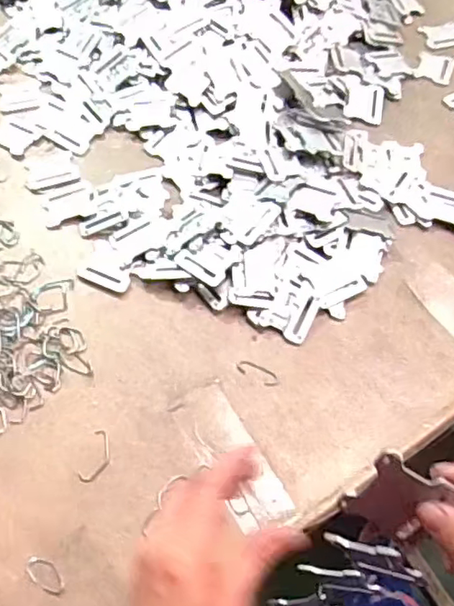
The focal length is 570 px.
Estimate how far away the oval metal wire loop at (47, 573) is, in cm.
40.9
